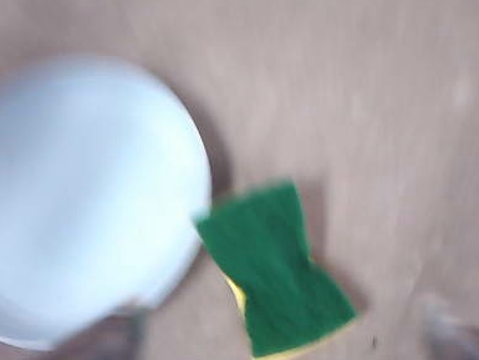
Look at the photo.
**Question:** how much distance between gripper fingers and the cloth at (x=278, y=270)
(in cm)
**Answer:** Close to 19.7 centimeters.

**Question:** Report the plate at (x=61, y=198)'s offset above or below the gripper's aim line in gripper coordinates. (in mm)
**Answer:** Shift 68 millimeters down.

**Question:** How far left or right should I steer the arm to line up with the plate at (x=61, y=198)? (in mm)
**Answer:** 158 millimeters to the left.

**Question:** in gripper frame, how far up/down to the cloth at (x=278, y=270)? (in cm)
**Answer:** You'd move 8.4 centimeters down.

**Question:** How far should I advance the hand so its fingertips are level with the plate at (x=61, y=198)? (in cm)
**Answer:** The plate at (x=61, y=198): 25.6 centimeters.

